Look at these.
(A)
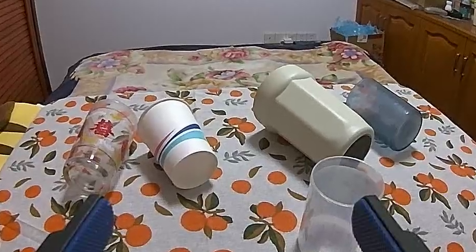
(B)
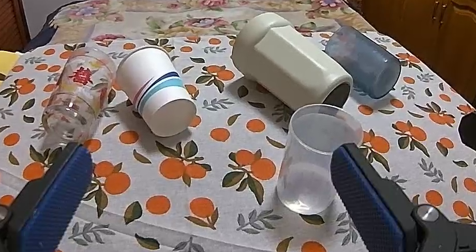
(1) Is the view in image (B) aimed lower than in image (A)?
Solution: yes
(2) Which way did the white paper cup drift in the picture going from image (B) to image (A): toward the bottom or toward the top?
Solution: toward the bottom
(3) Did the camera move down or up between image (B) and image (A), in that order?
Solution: up
